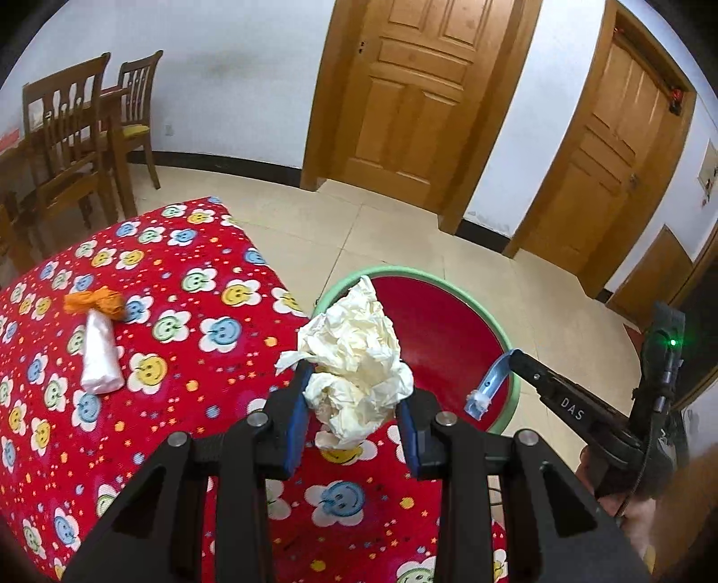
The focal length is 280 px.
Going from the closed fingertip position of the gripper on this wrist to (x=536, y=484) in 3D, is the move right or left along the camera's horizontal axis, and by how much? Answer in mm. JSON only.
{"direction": "right", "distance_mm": 44}

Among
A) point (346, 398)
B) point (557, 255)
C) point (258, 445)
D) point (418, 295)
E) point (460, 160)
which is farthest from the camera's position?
point (557, 255)

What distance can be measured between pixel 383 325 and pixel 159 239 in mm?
310

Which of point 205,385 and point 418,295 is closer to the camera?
point 205,385

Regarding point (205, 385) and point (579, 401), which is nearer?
point (579, 401)

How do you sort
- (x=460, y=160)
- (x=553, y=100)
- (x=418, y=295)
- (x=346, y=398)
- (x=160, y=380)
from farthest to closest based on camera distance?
(x=460, y=160) → (x=553, y=100) → (x=418, y=295) → (x=160, y=380) → (x=346, y=398)

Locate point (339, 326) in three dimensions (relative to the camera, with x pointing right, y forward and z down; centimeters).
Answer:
(-0.7, 11.0, 1.2)

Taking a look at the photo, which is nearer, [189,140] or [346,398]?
[346,398]

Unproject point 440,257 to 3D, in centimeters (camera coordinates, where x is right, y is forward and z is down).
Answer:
(44.1, 137.6, -20.4)

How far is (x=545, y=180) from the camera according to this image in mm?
1172

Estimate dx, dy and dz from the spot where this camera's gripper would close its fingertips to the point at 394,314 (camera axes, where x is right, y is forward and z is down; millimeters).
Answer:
(55, 258, -9)

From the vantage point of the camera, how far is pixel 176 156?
59.70 inches

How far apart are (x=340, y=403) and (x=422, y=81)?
168.9cm

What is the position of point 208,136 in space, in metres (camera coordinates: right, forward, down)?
(-0.977, 1.411, -1.061)

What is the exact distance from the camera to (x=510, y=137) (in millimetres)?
1085

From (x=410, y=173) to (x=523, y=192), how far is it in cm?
71.3

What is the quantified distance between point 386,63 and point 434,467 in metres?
1.739

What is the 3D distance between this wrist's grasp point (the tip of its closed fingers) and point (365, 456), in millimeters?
83

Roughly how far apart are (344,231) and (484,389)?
4.013 ft

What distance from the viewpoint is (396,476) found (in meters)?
0.158

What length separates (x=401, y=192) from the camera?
5.505 ft

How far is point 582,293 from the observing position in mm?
1547

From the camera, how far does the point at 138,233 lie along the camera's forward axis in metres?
0.271

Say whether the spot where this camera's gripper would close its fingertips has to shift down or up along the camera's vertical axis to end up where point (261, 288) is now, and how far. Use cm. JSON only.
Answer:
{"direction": "up", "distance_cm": 4.2}

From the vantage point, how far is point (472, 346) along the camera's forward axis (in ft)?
1.165

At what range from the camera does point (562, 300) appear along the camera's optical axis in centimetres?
139.8

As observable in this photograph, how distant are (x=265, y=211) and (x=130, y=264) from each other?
120.3cm
